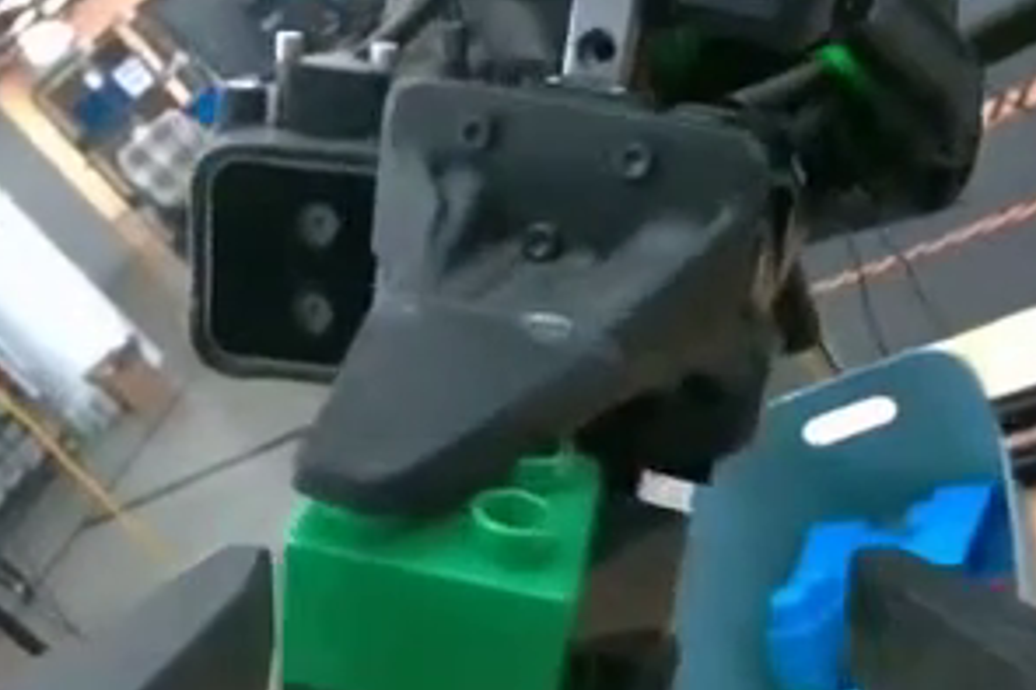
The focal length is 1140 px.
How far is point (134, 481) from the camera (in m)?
5.232
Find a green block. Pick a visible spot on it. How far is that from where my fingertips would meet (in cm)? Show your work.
Where the fingertips would meet: pixel (567, 590), depth ≈ 11.0 cm
Green block: pixel (432, 607), depth ≈ 11.9 cm
Ahead = object depth - fingertip depth = 11.9 - 11.0 = 0.9 cm
Right of the fingertips ≈ -1.3 cm
Down from the fingertips ≈ 0.3 cm
Straight-line distance = √(ahead² + right² + down²) = √(0.9² + (-1.3)² + 0.3²) = 1.6 cm
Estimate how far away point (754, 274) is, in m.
0.159
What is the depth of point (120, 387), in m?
5.506
